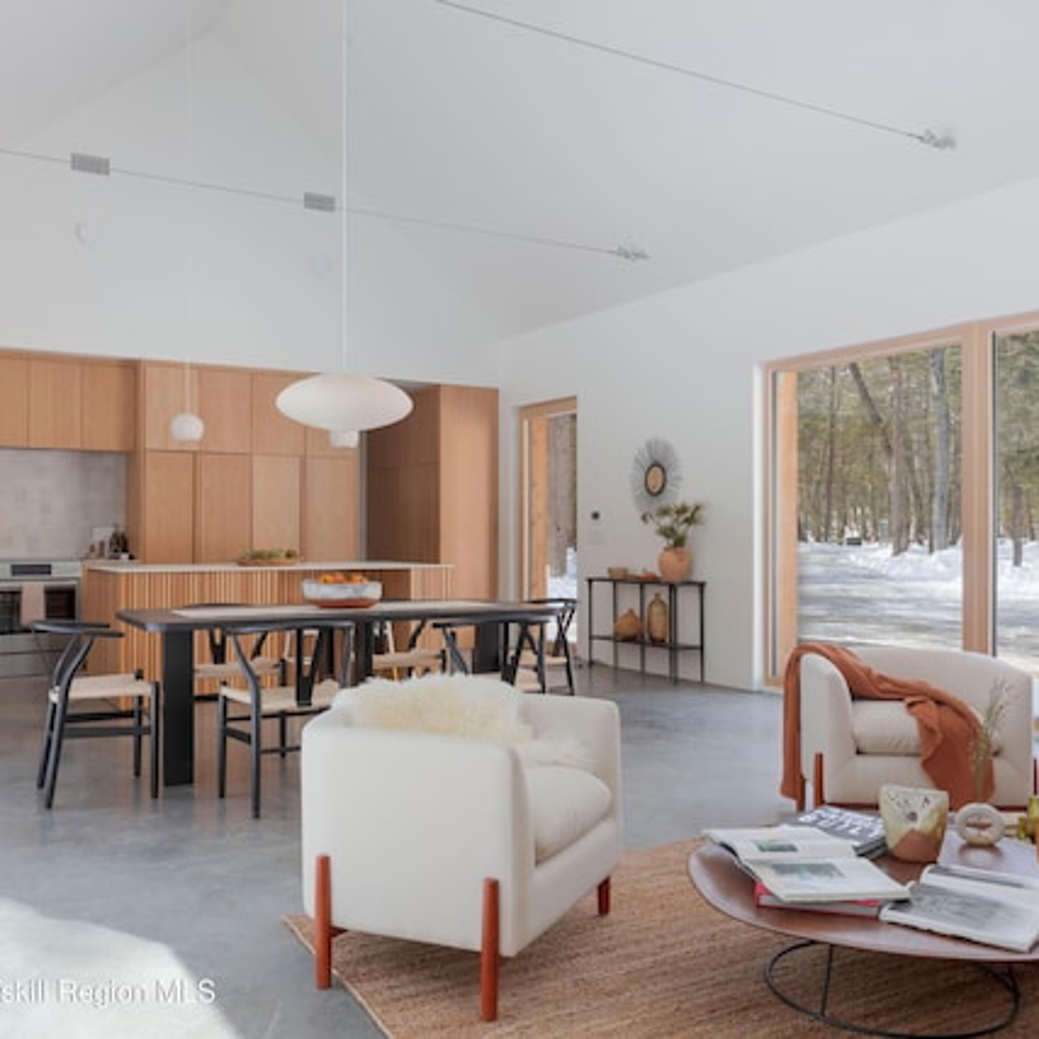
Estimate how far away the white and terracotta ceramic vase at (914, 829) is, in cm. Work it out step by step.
Edge pixels: (914, 787), (914, 863)
Actual size ≈ 19.0 cm
Size in the image = 863 − 787 = 76 px
Focal length ≈ 1080 px
Depth = focal length × actual size / size in the image = 1080 × 19.0 / 76 = 270.0 cm
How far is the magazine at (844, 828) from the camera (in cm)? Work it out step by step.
Edge pixels: (796, 813), (884, 853)
Actual size ≈ 25.7 cm
Size in the image = √((884 − 796)² + (853 − 813)²) = 97 px
Depth = focal length × actual size / size in the image = 1080 × 25.7 / 97 = 286.1 cm
